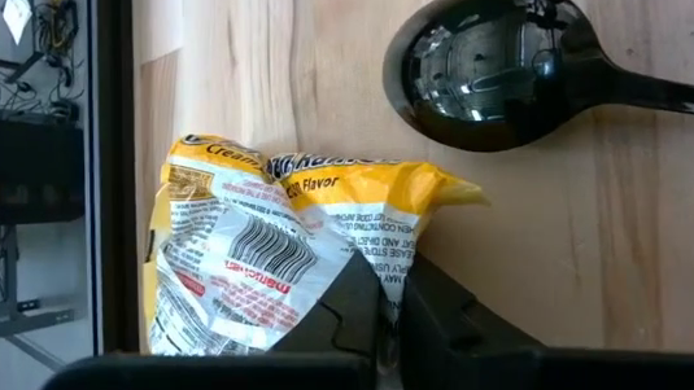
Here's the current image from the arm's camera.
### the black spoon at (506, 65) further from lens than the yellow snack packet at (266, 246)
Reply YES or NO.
NO

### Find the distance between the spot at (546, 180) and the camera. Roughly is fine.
4 inches

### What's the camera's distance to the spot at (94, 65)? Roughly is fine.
9 inches

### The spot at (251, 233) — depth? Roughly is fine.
5 inches

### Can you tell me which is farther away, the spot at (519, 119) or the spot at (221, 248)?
the spot at (221, 248)

